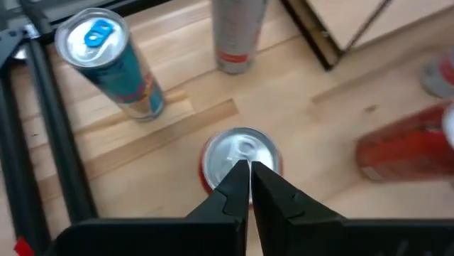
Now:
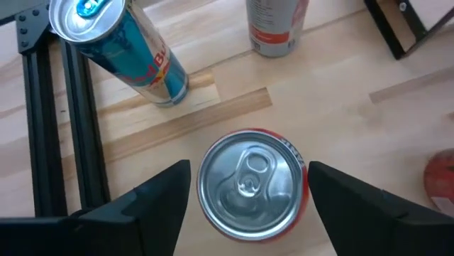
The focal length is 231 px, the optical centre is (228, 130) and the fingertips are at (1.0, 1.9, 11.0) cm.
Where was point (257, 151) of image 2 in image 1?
[244, 140]
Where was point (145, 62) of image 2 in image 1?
[135, 82]
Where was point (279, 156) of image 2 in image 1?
[259, 142]
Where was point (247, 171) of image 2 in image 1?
[239, 155]
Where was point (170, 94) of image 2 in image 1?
[152, 109]
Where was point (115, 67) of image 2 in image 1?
[112, 88]
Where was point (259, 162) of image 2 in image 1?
[246, 147]
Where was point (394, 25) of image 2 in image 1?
[321, 47]
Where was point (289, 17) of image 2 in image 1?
[248, 42]
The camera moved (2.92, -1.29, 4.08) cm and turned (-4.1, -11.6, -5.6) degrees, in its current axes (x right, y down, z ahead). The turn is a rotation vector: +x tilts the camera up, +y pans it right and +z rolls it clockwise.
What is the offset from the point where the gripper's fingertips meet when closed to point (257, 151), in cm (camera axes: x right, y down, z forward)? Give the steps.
In image 1: (244, 140)
Lens distortion: small
With the camera's turn undone = (244, 140) rotated by (4.1, 11.6, 5.6) degrees = (292, 127)
Parallax in x = 292 − 257 = 35 px
Pixels from centre = 292 − 228 = 64 px
Depth = (focal length × move right − pixels from centre × move ahead) / parallax = (231 × 2.92 − 64 × 4.08) / 35 = (674.52 − 261.12) / 35 = 413.4 / 35 = 11.8 cm
Right of the camera = (x − centre x) × depth / focal length = (257 − 228) × 11.8 / 231 = 1.5 cm
Down from the camera = (y − centre y) × depth / focal length = (151 − 130) × 11.8 / 231 = 1.1 cm
Offset = (right, down, depth) − fingertips = (1.5, 1.1, 11.8) − (1.0, 1.9, 11.0) = (0.5, -0.8, 0.8) cm
Between the fingers? maybe
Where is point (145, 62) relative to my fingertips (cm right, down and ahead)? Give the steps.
In image 1: (135, 82)
Lens distortion: small
With the camera's turn undone = (135, 82) rotated by (4.1, 11.6, 5.6) degrees = (190, 61)
Parallax in x = 190 − 145 = 45 px
Pixels from centre = 190 − 228 = -38 px
Depth = (focal length × move right − pixels from centre × move ahead) / parallax = (231 × 2.92 − (-38) × 4.08) / 45 = (674.52 − (-155.04)) / 45 = 829.56 / 45 = 18.4 cm
Right of the camera = (x − centre x) × depth / focal length = (145 − 228) × 18.4 / 231 = -6.6 cm
Down from the camera = (y − centre y) × depth / focal length = (62 − 130) × 18.4 / 231 = -5.4 cm
Offset = (right, down, depth) − fingertips = (-6.6, -5.4, 18.4) − (1.0, 1.9, 11.0) = (-7.6, -7.3, 7.4) cm
Between the fingers? no
